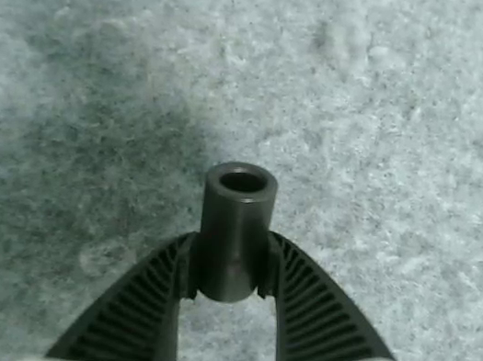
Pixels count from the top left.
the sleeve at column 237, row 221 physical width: 2 cm
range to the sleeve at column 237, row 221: 11 cm
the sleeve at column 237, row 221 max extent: 4 cm
